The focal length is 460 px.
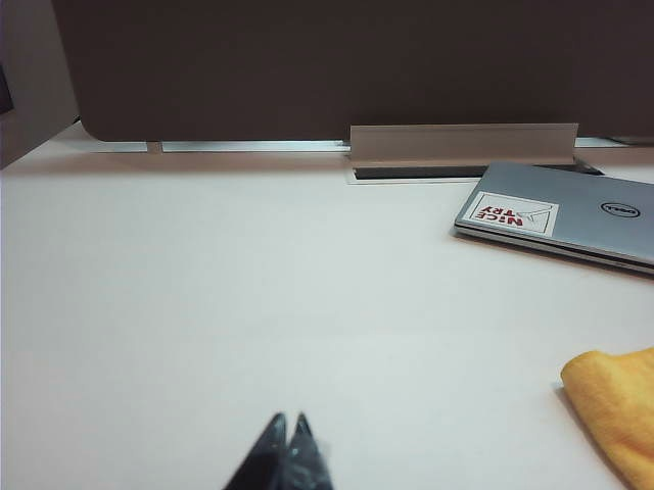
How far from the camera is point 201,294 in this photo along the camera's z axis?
0.41m

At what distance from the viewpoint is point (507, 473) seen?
0.26m

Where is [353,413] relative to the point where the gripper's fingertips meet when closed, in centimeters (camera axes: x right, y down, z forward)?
(2.0, 6.9, 20.1)

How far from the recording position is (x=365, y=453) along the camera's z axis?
0.27 metres

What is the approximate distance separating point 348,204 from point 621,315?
0.32m

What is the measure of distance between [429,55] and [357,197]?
26.5cm

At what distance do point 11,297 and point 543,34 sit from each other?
748mm

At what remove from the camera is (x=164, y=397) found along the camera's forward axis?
30.7 cm

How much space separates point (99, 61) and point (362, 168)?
422mm

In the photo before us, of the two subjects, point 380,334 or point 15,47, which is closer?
point 380,334

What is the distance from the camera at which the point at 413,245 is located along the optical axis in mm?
497

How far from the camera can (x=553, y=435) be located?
0.931 ft

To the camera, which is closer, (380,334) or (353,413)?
(353,413)

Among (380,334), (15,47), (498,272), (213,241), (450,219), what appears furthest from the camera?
(15,47)

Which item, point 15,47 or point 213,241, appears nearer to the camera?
point 213,241

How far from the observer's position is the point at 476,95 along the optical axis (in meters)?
0.74

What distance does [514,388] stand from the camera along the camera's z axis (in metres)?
0.32

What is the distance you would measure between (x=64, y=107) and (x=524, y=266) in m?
3.27

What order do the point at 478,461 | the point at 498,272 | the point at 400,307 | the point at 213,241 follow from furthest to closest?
the point at 213,241, the point at 498,272, the point at 400,307, the point at 478,461

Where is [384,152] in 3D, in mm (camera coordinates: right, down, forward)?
(79, -152, 751)

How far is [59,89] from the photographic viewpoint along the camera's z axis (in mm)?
2901

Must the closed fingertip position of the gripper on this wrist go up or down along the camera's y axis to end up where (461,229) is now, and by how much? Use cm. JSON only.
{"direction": "up", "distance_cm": 5.7}

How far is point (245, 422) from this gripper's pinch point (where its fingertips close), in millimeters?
213

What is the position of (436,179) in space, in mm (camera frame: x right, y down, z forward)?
(148, -98, 680)

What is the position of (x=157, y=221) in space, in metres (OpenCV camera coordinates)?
(-0.209, -0.030, 0.547)

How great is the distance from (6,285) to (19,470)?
22.4 centimetres

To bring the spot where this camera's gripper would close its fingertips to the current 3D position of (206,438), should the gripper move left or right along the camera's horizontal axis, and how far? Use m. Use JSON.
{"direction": "left", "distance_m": 0.068}
